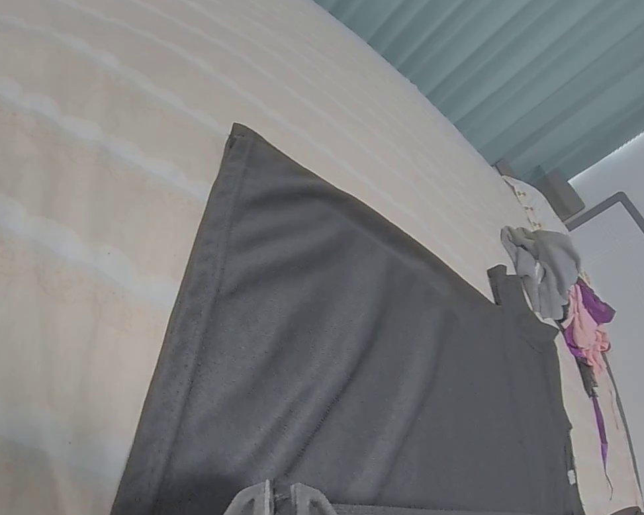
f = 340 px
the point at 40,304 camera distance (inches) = 4
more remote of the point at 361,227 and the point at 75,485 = point at 361,227
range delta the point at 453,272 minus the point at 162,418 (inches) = 11
